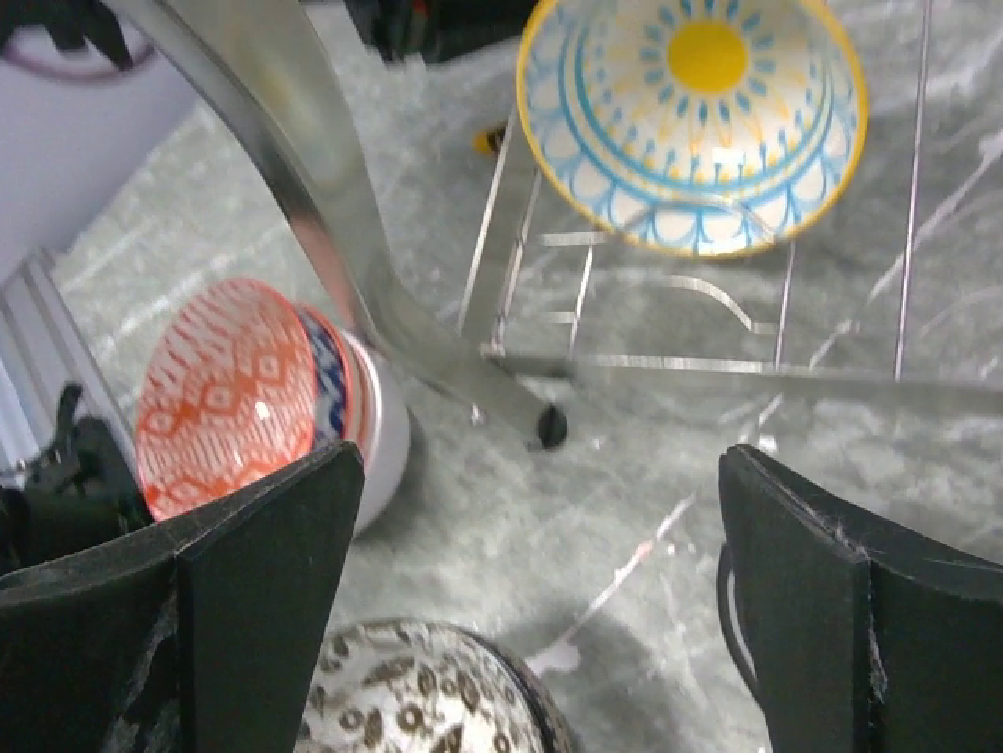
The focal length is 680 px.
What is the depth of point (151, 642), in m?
0.075
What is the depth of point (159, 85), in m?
0.529
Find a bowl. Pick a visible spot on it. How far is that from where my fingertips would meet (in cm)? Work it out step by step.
Where the fingertips would meet: pixel (539, 459), depth ≈ 14.9 cm
Bowl: pixel (693, 98), depth ≈ 26.3 cm
Ahead = object depth - fingertip depth = 26.3 - 14.9 = 11.4 cm
Right of the fingertips ≈ 5.5 cm
Down from the fingertips ≈ -12.5 cm
Distance = sqrt(ahead^2 + right^2 + down^2) = sqrt(11.4^2 + 5.5^2 + (-12.5)^2) = 17.8 cm
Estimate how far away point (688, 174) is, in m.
0.269
